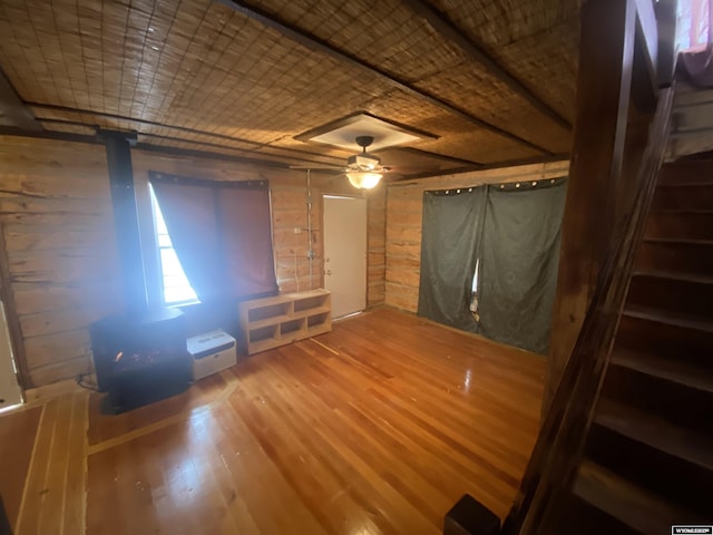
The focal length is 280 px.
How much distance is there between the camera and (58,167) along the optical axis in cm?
255

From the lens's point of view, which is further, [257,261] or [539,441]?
[257,261]

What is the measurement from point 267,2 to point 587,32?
1.18m

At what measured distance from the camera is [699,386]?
3.67 feet

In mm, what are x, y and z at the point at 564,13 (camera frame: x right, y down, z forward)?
(785, -957, 1064)

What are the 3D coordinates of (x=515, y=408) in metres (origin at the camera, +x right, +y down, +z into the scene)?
(1.43, 1.27, 2.55)

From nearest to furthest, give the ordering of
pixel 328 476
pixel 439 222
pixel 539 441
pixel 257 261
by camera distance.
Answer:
1. pixel 539 441
2. pixel 328 476
3. pixel 257 261
4. pixel 439 222

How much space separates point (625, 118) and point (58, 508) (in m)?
3.43

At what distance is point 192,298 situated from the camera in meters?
3.42

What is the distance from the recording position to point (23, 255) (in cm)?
246

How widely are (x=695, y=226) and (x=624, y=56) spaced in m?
1.50

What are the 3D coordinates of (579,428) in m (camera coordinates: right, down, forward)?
(0.82, 0.59, 1.03)

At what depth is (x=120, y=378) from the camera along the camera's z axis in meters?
2.47

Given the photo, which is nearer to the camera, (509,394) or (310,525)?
(310,525)

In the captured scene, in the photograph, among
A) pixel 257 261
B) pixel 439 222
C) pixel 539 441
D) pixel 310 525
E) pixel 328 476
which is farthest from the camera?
pixel 439 222

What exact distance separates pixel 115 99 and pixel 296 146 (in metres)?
1.48

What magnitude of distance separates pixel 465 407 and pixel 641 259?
1.74 meters

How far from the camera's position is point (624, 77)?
1033 mm

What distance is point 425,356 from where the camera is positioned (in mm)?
3549

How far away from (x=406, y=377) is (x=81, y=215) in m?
3.59

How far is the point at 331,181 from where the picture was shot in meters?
4.45

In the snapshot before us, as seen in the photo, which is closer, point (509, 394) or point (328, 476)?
point (328, 476)

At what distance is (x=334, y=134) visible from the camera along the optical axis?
2.46 metres
